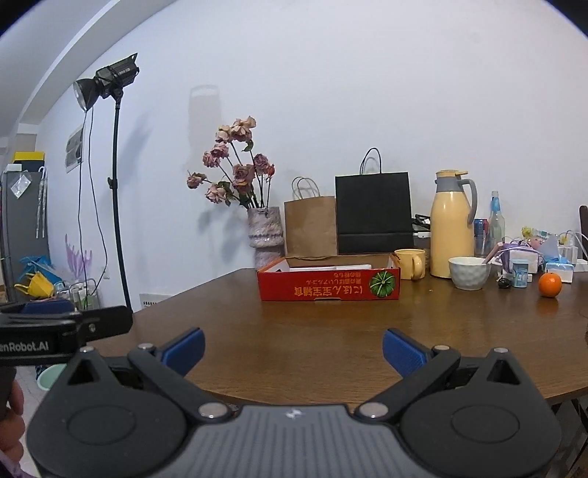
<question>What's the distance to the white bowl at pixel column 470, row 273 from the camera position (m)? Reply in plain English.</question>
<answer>In this image, the depth of the white bowl at pixel column 470, row 273 is roughly 0.544 m.</answer>
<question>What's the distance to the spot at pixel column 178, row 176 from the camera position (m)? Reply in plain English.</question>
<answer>In this image, the depth of the spot at pixel column 178, row 176 is roughly 1.208 m.</answer>
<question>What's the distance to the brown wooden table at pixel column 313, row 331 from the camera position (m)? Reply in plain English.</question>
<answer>In this image, the depth of the brown wooden table at pixel column 313, row 331 is roughly 0.450 m.</answer>
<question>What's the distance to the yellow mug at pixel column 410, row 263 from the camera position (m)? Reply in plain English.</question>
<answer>In this image, the depth of the yellow mug at pixel column 410, row 263 is roughly 0.715 m.</answer>
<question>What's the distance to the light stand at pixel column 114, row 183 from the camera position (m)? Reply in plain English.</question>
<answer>In this image, the depth of the light stand at pixel column 114, row 183 is roughly 0.925 m.</answer>
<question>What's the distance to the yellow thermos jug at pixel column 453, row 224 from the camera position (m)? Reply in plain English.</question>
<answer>In this image, the depth of the yellow thermos jug at pixel column 453, row 224 is roughly 0.658 m.</answer>
